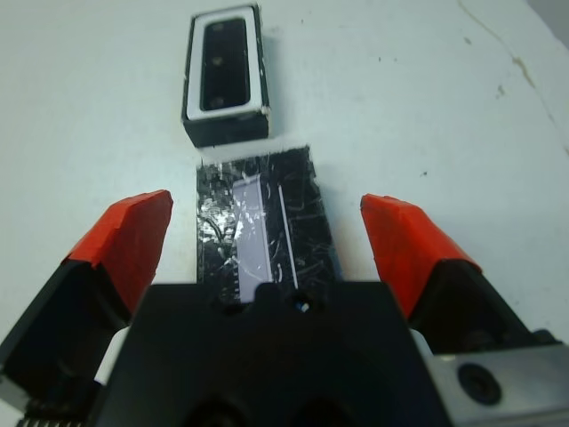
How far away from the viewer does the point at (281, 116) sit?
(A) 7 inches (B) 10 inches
A
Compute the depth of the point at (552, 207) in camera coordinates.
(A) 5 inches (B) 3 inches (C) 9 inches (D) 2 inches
A
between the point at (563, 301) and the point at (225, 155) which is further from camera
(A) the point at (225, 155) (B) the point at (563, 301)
A
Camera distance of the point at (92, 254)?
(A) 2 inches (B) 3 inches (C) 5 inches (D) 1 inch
B
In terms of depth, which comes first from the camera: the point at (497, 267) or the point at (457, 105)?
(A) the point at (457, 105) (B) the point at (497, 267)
B
